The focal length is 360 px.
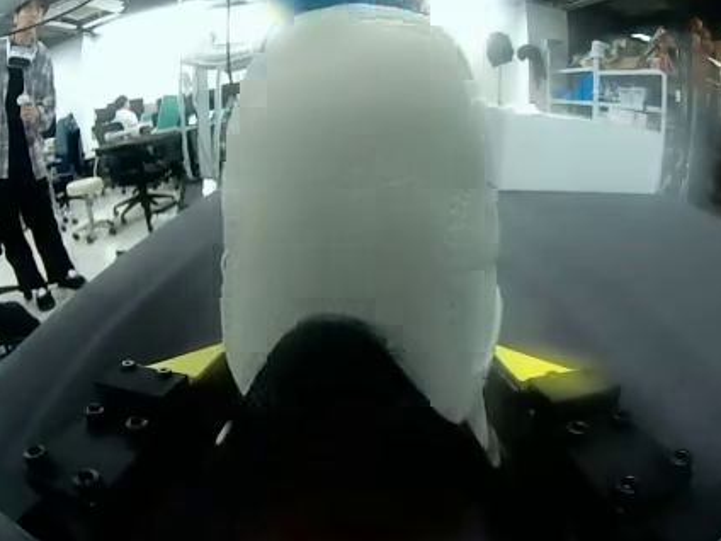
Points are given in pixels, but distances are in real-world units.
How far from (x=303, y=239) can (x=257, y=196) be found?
1.4cm

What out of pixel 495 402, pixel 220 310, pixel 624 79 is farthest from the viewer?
pixel 624 79

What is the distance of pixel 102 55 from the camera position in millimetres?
3322

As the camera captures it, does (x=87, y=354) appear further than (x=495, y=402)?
Yes

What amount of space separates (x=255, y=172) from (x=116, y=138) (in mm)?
2340

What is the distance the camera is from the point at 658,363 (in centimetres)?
12.4

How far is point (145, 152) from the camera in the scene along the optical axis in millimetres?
1962

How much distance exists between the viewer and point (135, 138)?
1.664 meters

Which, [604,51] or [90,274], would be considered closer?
[90,274]

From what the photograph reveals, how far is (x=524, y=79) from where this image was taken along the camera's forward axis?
13.275 ft

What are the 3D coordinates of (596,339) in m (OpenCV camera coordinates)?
(0.116, 0.039, 0.150)

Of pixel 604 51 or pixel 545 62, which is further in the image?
pixel 545 62

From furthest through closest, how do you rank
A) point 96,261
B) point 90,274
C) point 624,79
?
point 624,79, point 96,261, point 90,274

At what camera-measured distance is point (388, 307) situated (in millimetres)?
70

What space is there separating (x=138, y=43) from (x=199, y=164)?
3.229 m

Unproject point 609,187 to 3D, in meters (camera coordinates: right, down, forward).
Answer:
(0.354, -0.104, 0.410)

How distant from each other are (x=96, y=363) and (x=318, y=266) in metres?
0.145

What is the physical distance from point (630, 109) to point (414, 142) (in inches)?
156.73

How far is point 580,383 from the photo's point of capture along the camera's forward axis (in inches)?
2.86

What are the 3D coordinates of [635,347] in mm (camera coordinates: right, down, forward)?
(135, 44, 138)

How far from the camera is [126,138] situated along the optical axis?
170.1 centimetres

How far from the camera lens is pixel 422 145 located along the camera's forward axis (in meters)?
0.065

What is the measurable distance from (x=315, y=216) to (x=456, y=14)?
5.112m
